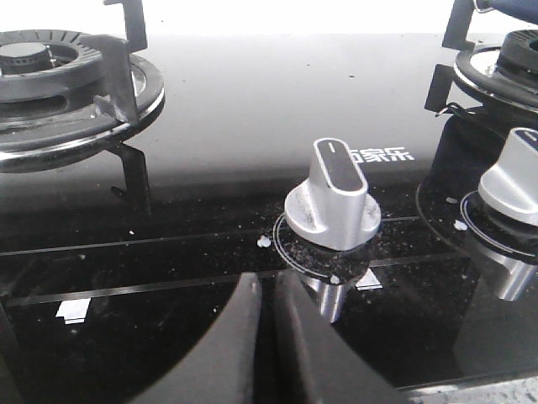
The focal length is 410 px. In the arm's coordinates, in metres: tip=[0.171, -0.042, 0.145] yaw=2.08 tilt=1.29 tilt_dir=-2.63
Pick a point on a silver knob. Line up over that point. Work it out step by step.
Silver knob: at (332, 203)
Where the gripper would land: (264, 374)
Gap right in the image ≈ 0.025 m
Gap up in the image ≈ 0.051 m
Image right, in the arm's axes = (cos(yaw), sin(yaw)) = (cos(2.08), sin(2.08)) = (-0.487, 0.873)
Image up, in the arm's axes = (-sin(yaw), cos(yaw)) = (-0.873, -0.487)
Move = gap right * image right + gap up * image up = 0.025 * (-0.487, 0.873) + 0.051 * (-0.873, -0.487) = (-0.057, -0.003) m
Target = tip + move = (0.171, -0.042) + (-0.057, -0.003) = (0.114, -0.045) m
Distance to move = sqrt((-0.057)^2 + (-0.003)^2) = 0.057 m
Lined up before moving (within 0.02 m)? 0.057 >= 0.02, so no
